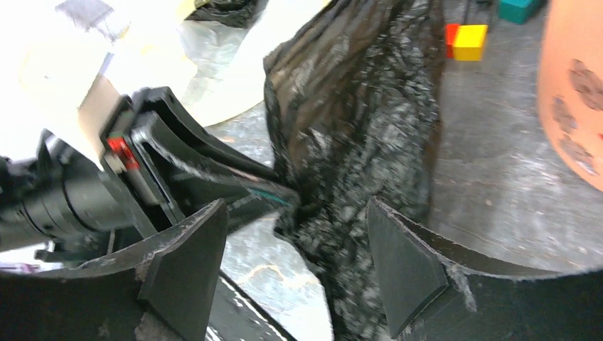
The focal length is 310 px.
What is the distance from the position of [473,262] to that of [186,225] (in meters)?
0.089

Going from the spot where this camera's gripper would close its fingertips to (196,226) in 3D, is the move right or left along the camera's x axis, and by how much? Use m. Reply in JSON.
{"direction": "left", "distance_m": 0.034}

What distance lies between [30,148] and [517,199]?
2.580ft

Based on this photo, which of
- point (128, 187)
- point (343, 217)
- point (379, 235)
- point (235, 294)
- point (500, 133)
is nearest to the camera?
point (379, 235)

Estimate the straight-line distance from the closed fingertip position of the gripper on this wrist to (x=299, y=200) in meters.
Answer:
0.092

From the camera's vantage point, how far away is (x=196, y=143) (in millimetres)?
205

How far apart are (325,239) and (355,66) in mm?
140

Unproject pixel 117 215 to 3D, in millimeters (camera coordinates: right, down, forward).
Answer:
(-112, 27, 187)

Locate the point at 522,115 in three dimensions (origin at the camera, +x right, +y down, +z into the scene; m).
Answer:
(0.212, -0.053, 0.290)

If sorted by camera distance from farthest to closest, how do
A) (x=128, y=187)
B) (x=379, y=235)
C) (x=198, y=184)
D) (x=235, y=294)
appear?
(x=235, y=294) > (x=198, y=184) > (x=128, y=187) > (x=379, y=235)

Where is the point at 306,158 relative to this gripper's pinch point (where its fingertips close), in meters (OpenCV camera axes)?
(0.007, -0.026, 0.079)

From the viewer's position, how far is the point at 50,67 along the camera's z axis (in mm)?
134

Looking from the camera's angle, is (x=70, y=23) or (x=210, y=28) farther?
(x=210, y=28)

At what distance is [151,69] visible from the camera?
46.7 cm

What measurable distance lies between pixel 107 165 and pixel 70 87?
0.040 metres

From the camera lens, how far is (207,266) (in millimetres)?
116

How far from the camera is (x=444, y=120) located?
1.069ft

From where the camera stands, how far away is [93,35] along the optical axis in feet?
0.432

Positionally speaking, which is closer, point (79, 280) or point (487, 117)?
point (79, 280)

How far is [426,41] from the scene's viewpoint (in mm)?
223

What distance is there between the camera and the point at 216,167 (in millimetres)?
197

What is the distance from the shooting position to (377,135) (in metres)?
0.222

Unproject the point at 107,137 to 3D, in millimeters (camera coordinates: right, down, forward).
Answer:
(-101, -18, 160)

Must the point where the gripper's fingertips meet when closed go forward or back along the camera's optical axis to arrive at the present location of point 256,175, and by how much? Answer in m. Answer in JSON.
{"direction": "forward", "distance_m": 0.076}

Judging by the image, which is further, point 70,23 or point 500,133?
point 500,133

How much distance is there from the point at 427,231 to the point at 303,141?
134mm

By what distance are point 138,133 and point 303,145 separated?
10.9 cm
